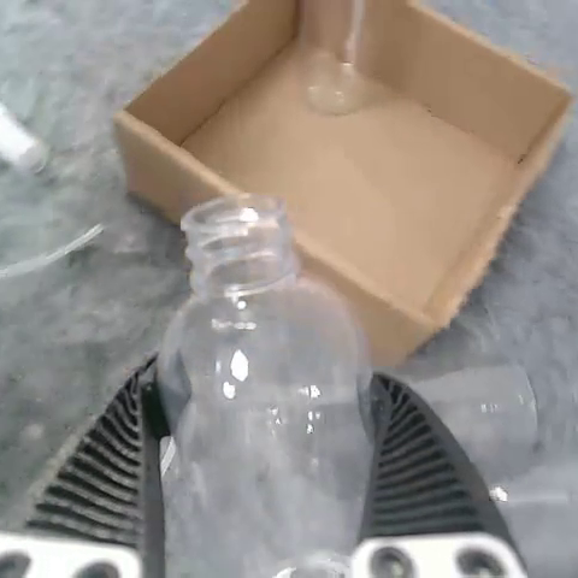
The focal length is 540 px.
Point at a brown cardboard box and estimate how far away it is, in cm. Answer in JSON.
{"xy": [403, 189], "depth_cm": 28.3}
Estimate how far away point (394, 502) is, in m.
0.089
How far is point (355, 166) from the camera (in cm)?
28.8
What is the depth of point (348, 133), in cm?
29.6
